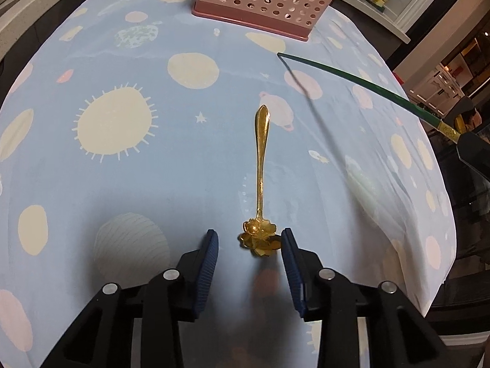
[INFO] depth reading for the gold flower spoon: 0.129 meters
